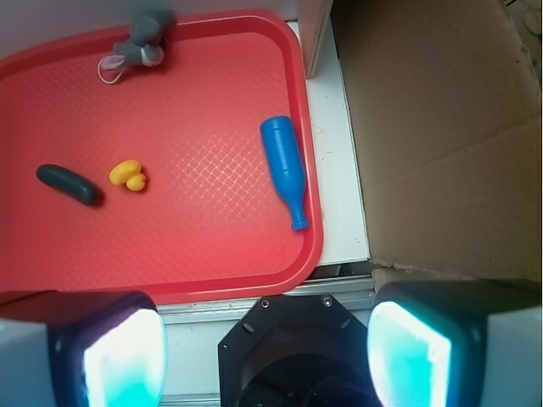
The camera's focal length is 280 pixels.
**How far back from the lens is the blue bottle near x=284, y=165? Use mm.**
273 millimetres.

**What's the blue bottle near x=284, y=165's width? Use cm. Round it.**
3 centimetres.

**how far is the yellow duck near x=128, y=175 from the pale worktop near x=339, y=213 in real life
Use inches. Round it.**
9 inches.

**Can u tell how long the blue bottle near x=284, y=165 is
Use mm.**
115 millimetres.

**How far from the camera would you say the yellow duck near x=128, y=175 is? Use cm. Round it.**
29 centimetres.

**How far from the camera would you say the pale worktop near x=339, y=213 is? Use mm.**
299 millimetres.

